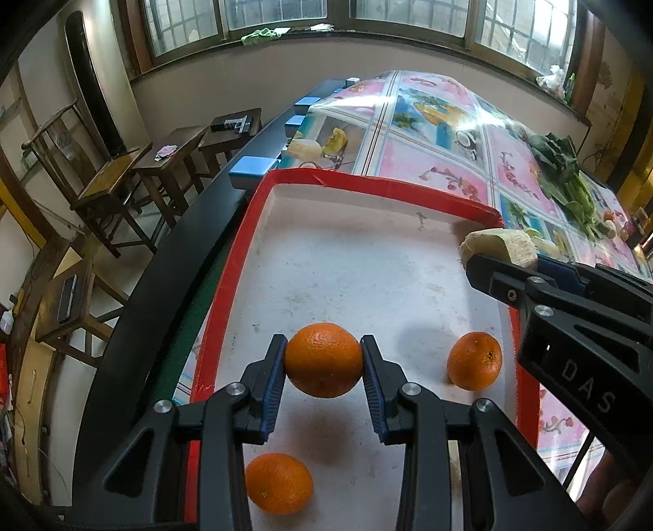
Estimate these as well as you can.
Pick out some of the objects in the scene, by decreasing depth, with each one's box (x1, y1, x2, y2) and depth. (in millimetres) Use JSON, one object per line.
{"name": "wooden stool", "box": [133, 126, 213, 229], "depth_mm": 852}
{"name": "wooden stool", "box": [198, 108, 262, 178], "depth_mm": 811}
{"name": "white tray with red border", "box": [191, 169, 538, 531], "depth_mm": 170}

